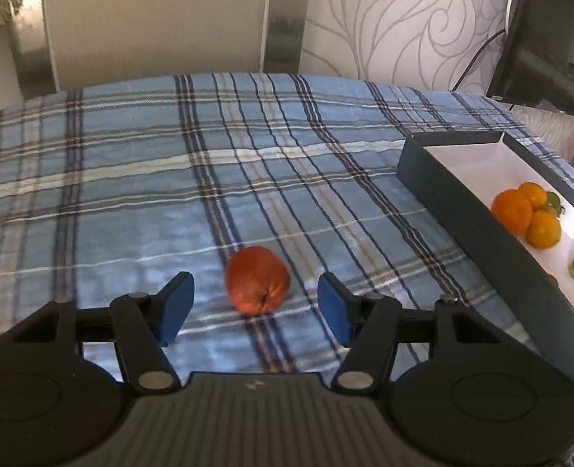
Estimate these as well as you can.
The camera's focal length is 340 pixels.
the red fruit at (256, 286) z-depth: 0.164 meters
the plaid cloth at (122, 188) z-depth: 0.225 meters
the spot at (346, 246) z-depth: 0.221 meters
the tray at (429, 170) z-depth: 0.248 meters
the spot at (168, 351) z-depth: 0.154 meters
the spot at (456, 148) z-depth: 0.299 meters
